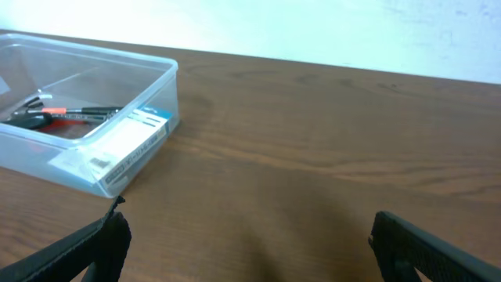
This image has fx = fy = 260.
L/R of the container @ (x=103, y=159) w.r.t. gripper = left
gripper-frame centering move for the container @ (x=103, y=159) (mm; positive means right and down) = (-175, 76)
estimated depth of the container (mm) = 303
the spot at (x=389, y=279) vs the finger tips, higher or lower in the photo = lower
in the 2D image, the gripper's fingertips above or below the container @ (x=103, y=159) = below
